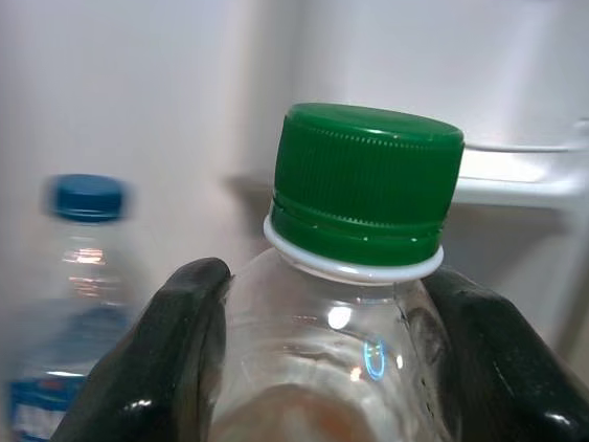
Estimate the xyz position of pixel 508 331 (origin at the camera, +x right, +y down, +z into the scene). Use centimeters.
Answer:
(3.3, 1.7, 6.5)

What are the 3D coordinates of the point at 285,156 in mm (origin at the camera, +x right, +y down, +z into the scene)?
(-2, -10, 69)

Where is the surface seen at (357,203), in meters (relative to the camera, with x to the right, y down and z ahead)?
(0.009, -0.003, 0.063)

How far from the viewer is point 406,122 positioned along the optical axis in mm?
68

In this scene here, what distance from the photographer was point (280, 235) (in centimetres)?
7.3

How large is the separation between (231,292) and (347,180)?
3.8cm

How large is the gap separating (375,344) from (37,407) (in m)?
0.163

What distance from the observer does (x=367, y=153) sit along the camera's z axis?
6.1 centimetres

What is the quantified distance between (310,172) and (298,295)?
0.077ft

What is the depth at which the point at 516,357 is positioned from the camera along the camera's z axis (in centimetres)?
6.1

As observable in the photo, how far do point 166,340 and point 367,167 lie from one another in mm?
40

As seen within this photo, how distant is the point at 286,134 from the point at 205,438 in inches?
2.28

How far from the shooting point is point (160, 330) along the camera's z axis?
6.6 cm

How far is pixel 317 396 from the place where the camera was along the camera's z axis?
0.078 m

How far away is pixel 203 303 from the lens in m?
0.075

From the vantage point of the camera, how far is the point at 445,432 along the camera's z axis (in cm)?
7.8

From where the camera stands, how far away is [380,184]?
0.062m
